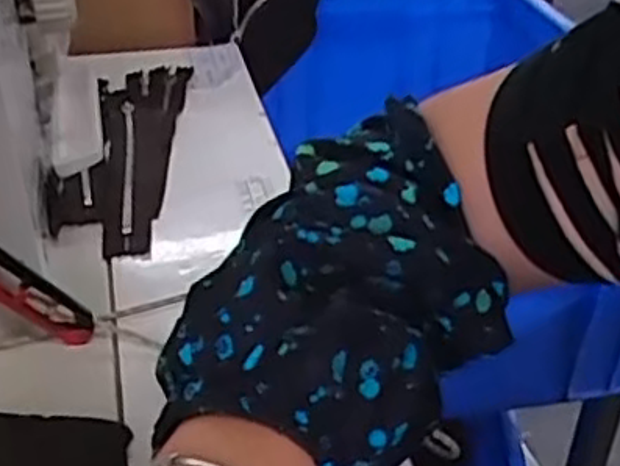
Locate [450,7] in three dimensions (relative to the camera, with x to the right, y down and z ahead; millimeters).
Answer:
(157, -253, 1074)

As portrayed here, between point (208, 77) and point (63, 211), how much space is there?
20.6cm

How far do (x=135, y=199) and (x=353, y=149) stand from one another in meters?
0.18

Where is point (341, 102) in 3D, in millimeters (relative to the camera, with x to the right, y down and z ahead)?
(34, -147, 1062)

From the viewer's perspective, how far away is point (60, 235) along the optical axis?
19.35 inches

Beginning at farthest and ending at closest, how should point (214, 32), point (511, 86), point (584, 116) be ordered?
point (214, 32), point (511, 86), point (584, 116)

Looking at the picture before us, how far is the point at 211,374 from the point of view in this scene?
0.31m

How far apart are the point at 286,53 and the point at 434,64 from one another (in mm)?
335

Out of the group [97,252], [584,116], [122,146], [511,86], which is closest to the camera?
[584,116]

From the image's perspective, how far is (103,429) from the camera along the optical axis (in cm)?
35.9

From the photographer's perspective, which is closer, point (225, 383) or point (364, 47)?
point (225, 383)

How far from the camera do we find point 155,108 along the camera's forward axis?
0.62 metres

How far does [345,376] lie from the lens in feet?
1.01

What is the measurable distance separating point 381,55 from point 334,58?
0.06 m

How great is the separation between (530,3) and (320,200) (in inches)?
32.77

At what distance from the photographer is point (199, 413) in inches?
11.63

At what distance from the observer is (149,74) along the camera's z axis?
67.0 centimetres

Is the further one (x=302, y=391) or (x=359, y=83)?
(x=359, y=83)

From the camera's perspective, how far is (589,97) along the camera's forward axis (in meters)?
0.35

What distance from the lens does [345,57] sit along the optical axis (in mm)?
1038

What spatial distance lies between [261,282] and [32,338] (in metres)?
0.15

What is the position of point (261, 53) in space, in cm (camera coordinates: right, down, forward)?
(-4.0, -14.3, 75.3)

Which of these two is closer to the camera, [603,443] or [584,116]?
[584,116]
